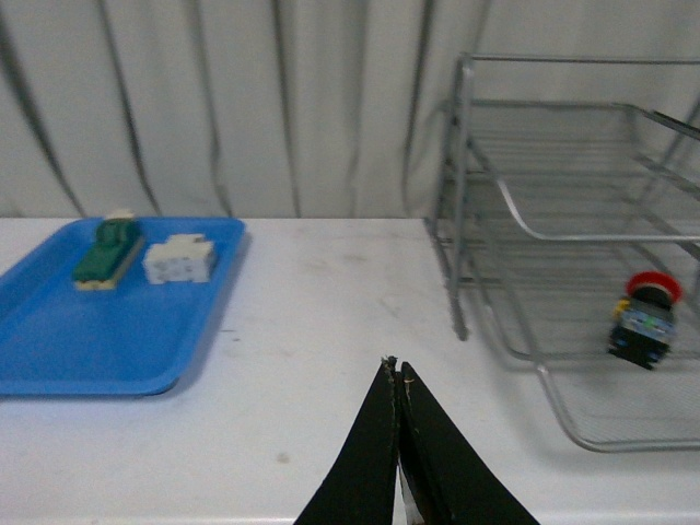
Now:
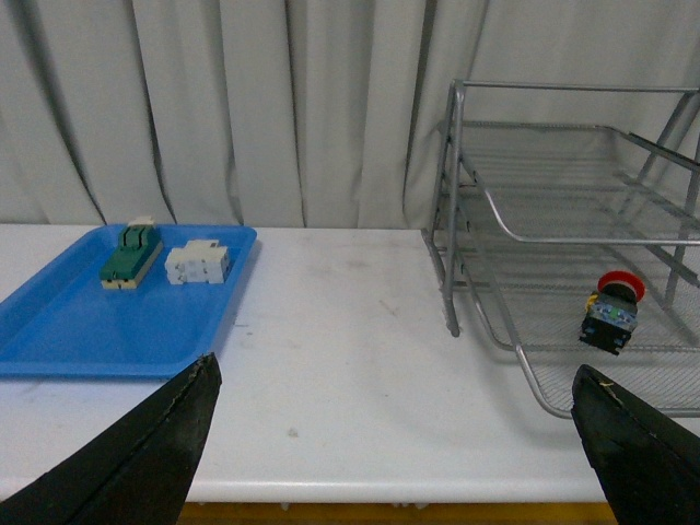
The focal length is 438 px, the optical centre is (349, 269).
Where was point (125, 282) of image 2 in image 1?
[100, 283]
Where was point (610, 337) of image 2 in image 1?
[644, 350]
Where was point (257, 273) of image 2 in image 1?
[246, 271]
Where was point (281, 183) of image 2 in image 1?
[271, 170]
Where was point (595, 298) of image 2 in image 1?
[626, 304]
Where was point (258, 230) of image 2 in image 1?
[247, 221]
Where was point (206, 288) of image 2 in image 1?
[188, 288]
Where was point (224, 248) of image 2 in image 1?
[209, 244]
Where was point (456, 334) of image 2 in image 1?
[463, 337]
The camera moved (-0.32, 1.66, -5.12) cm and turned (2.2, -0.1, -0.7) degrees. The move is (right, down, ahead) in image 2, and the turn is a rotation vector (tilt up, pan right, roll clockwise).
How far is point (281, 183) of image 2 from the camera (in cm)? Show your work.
In image 1: (271, 170)
Lens distortion: small
With the camera's turn undone = (271, 170) rotated by (-2.2, 0.1, 0.7) degrees = (274, 187)
Shift in x = 274 - 281 = -7 px, too small to triangulate
Depth: about 71.4 cm
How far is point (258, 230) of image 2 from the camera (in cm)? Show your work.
In image 1: (247, 221)
Lens distortion: small
With the camera's turn undone = (247, 221) rotated by (-2.2, 0.1, 0.7) degrees = (249, 237)
Shift in x = 249 - 258 = -9 px, too small to triangulate
Depth: about 77.0 cm
